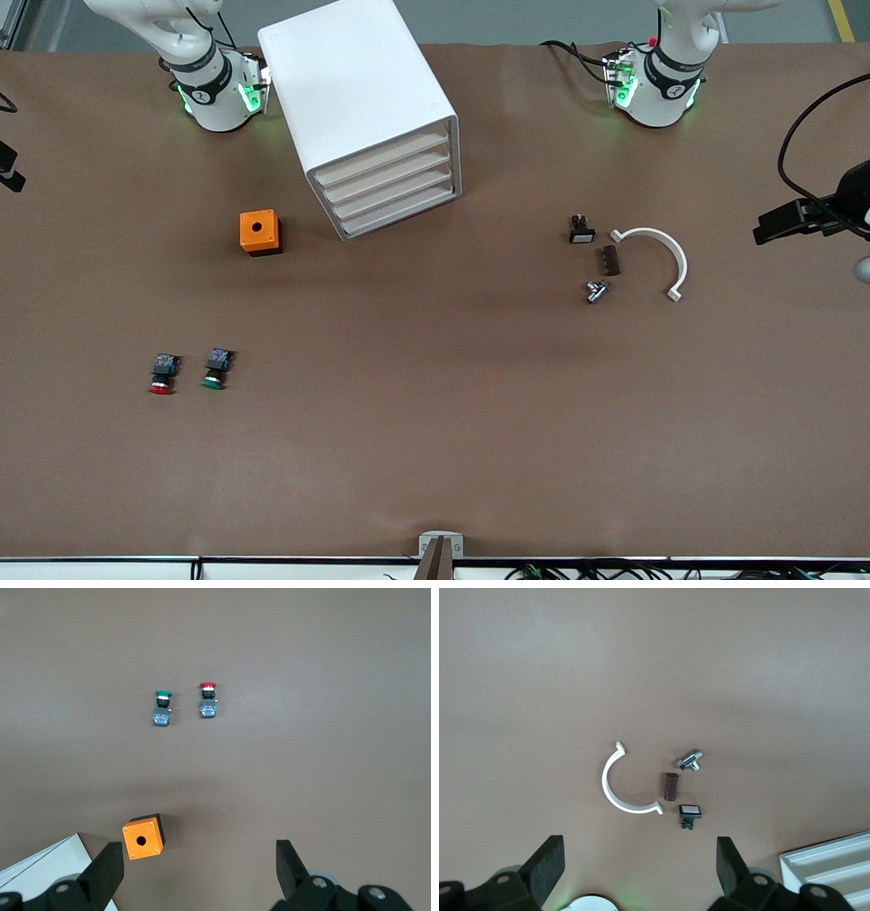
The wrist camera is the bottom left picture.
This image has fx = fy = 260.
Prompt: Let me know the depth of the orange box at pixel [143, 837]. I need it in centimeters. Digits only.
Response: 59.6

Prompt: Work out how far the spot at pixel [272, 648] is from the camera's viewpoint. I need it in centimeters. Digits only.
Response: 61.4

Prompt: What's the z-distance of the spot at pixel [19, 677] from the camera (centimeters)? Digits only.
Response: 62.1

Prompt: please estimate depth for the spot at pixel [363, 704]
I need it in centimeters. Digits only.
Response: 62.3

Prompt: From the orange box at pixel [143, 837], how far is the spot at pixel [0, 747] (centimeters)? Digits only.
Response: 41.8

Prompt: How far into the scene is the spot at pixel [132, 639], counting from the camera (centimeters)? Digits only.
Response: 61.4

